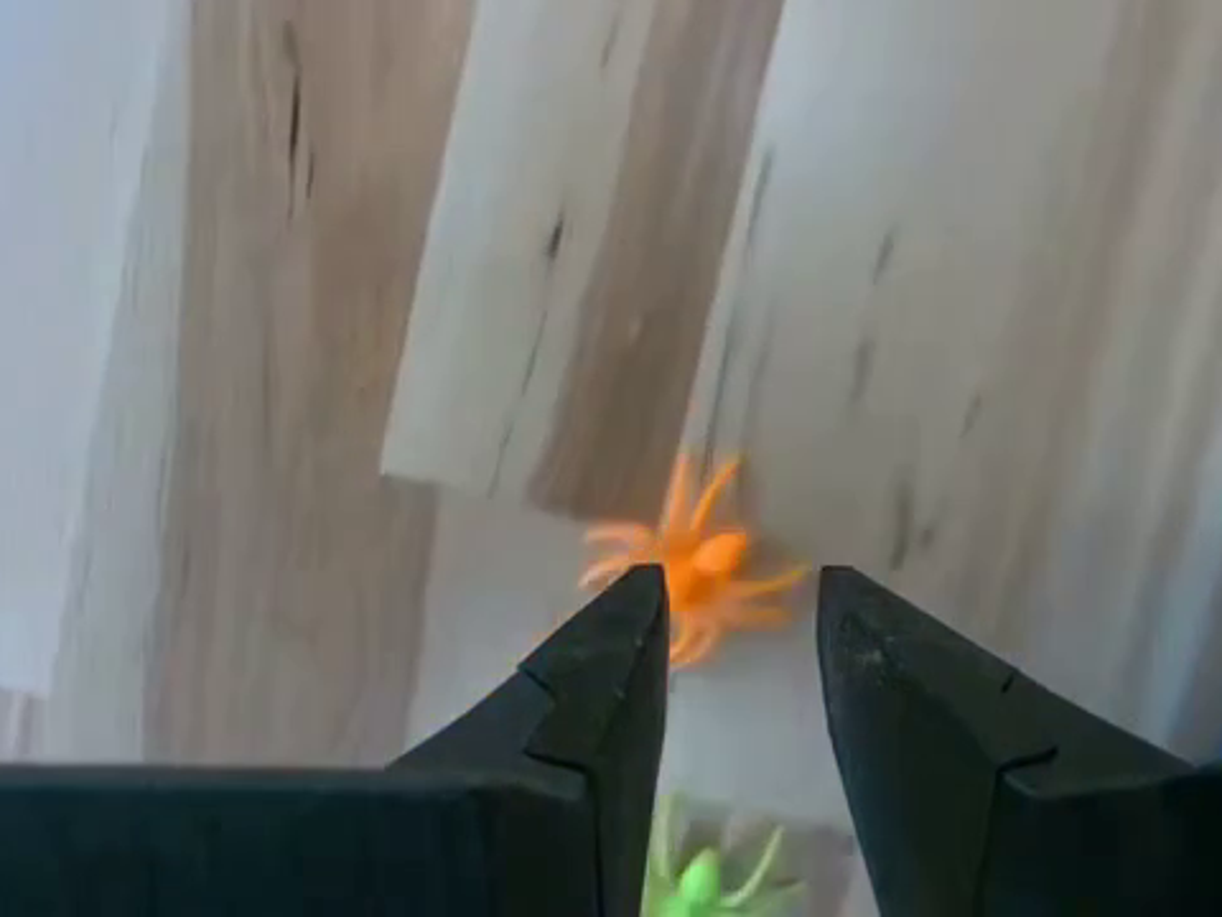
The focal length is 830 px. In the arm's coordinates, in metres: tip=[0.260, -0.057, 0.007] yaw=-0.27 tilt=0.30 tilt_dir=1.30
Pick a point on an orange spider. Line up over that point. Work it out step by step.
Orange spider: pixel (691, 554)
Going straight down, the gripper lands at: (741, 584)
Offset right in the picture ≈ -0.008 m
Offset up in the picture ≈ 0.004 m
Picture right, in the arm's axes = (cos(yaw), sin(yaw)) = (cos(-0.27), sin(-0.27)) = (0.964, -0.267)
Picture up, in the arm's axes = (-sin(yaw), cos(yaw)) = (0.267, 0.964)
Move = offset right * picture right + offset up * picture up = -0.008 * (0.964, -0.267) + 0.004 * (0.267, 0.964) = (-0.007, 0.006) m
Goal = tip + move = (0.260, -0.057) + (-0.007, 0.006) = (0.253, -0.051) m
Length of the move = sqrt((-0.007)^2 + 0.006^2) = 0.009 m
Lined up before the move (within 0.02 m)? 0.009 < 0.02, so yes
